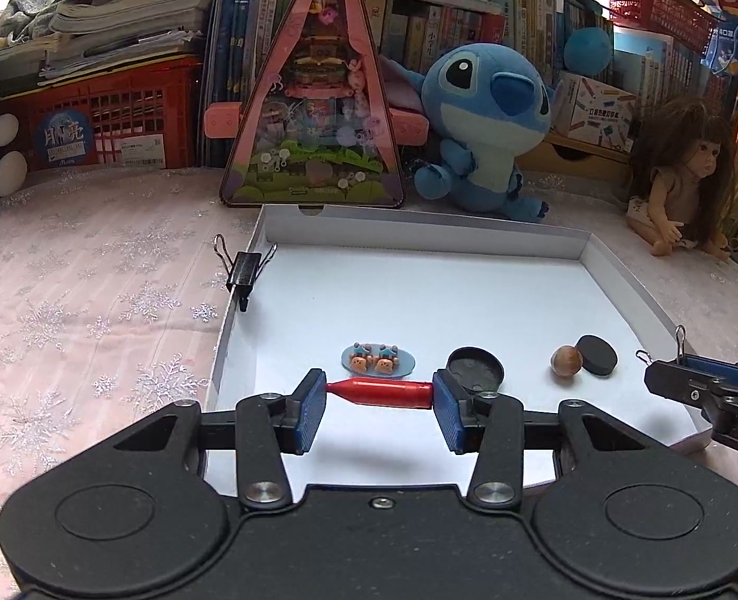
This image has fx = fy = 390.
lens-to-point <569, 292> distance (centimetres): 29.8
camera-to-point <612, 407> distance (centimetres): 20.5
proximity winner point <132, 119> vs point <66, 345>: point <66, 345>
point <654, 414> camera depth (centimetres): 20.2
camera-to-point <492, 161> distance (centimetres): 36.8
estimated 3D distance, point <66, 345> to point <569, 292> (centimetres): 37.4
